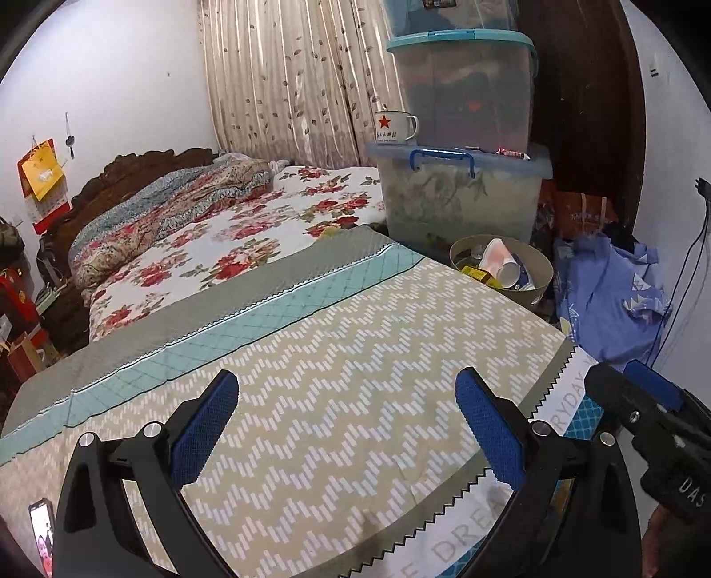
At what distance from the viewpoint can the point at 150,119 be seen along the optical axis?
4.661 ft

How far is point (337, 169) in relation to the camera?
1.52 m

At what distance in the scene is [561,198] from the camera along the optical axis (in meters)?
0.89

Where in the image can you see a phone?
[40,534]

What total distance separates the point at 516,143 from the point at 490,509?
2.146 feet

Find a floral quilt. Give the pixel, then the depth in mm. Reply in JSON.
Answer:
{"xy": [248, 230], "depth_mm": 956}

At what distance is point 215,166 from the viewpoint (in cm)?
177.5

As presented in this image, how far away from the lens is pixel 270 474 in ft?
0.65

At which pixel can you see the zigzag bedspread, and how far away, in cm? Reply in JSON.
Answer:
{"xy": [337, 369], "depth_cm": 29.5}

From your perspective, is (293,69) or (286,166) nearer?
(293,69)

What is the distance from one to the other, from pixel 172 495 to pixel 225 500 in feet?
0.66

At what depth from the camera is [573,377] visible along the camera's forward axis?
22.5 centimetres

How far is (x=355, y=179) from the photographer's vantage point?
120.8cm

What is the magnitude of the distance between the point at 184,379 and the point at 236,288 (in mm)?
226

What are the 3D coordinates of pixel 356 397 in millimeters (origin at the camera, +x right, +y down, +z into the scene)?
(8, 98, 261)

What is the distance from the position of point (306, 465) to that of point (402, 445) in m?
0.09

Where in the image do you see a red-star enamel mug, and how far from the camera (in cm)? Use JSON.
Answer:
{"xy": [392, 127], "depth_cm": 55.9}

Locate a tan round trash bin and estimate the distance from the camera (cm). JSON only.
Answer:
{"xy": [540, 291], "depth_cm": 38.0}

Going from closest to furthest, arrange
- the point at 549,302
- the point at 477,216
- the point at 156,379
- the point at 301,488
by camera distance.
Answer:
the point at 301,488, the point at 156,379, the point at 477,216, the point at 549,302

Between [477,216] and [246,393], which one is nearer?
[246,393]

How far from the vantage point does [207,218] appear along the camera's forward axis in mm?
1249

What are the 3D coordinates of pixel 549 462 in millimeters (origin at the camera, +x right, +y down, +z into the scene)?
(55, 45, 49)

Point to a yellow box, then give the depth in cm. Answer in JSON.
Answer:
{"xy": [478, 272], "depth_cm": 43.1}
